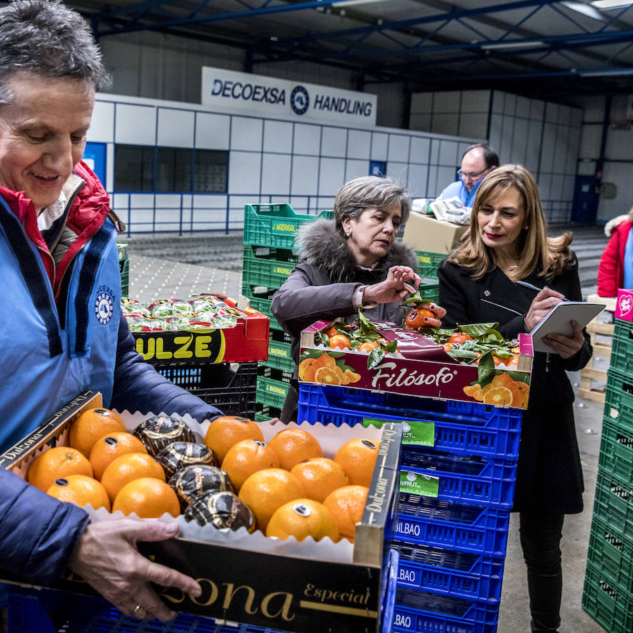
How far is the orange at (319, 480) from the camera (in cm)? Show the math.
Edges: (296, 464), (322, 502)
True size ≈ 7.9 cm
Size in the image = √((322 - 296)² + (502 - 464)²) = 46 px
Focal length ≈ 730 px
Depth = focal length × true size / size in the image = 730 × 7.9 / 46 = 125.4 cm
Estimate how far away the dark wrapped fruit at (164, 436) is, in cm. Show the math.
Edges: (138, 439), (186, 423)
True size ≈ 9.5 cm
Size in the image = √((186 - 138)² + (439 - 423)²) = 51 px
Depth = focal length × true size / size in the image = 730 × 9.5 / 51 = 136.0 cm
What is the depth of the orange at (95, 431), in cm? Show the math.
Edges: (70, 446), (116, 413)
True size ≈ 10.7 cm
Size in the image = √((116 - 70)² + (446 - 413)²) = 57 px
Depth = focal length × true size / size in the image = 730 × 10.7 / 57 = 137.0 cm
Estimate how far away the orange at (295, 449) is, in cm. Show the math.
Edges: (276, 454), (316, 438)
True size ≈ 8.0 cm
Size in the image = √((316 - 276)² + (454 - 438)²) = 43 px
Depth = focal length × true size / size in the image = 730 × 8.0 / 43 = 135.8 cm
